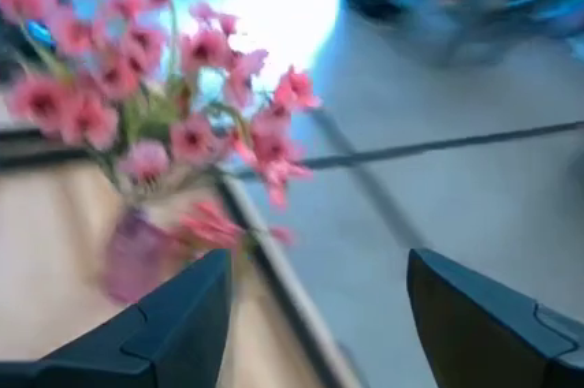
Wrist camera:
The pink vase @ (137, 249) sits 38.6 cm from the gripper's fingertips.
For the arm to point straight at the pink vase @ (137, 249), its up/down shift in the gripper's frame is 15.7 cm down.
